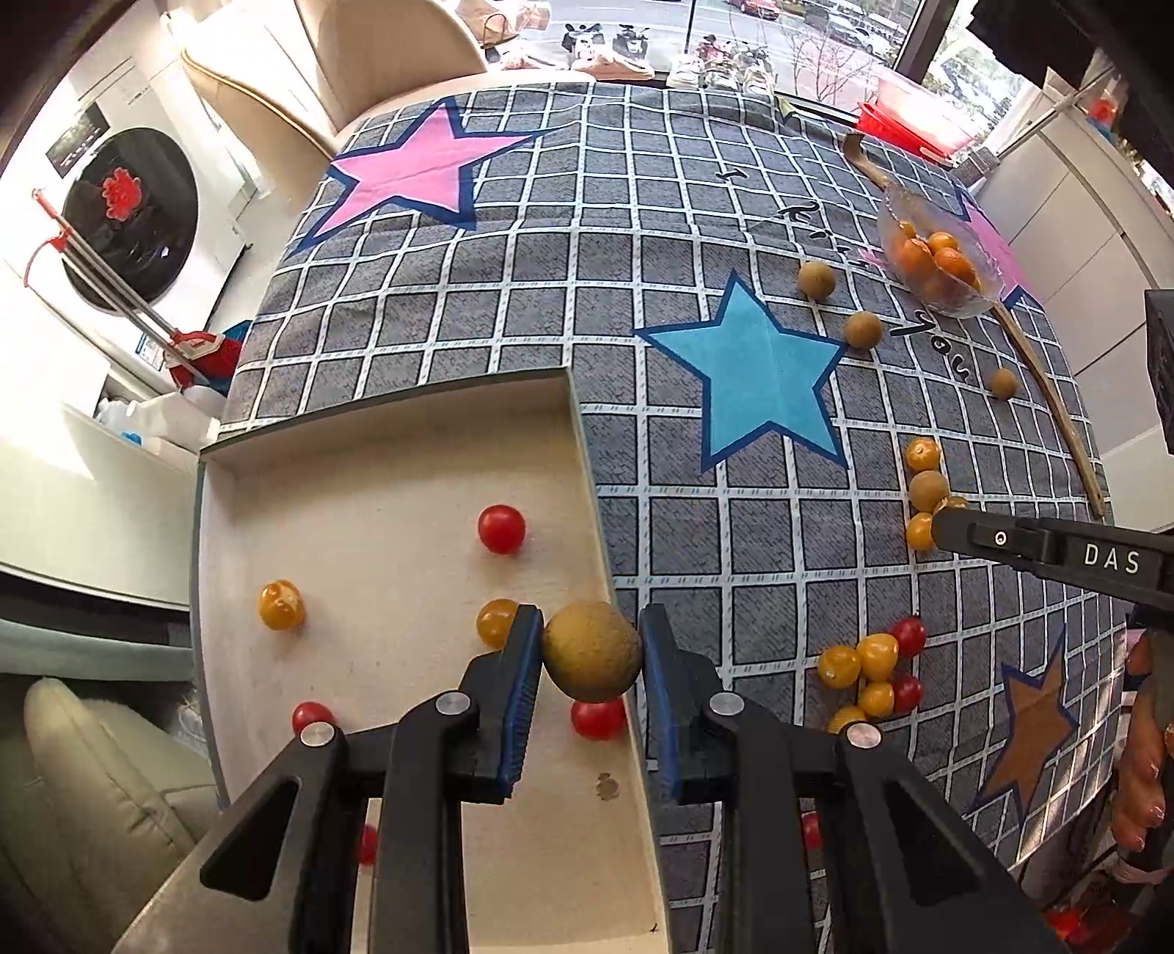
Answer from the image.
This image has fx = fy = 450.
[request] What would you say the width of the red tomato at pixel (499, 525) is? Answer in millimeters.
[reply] 21 millimeters
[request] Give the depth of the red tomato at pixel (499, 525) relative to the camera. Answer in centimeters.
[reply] 19.0 centimeters
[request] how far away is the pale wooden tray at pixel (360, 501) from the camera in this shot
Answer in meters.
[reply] 0.209 meters
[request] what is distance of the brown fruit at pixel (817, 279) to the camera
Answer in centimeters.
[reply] 23.9 centimeters
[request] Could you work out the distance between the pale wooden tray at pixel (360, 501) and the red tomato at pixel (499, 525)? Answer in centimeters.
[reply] 8.1 centimeters
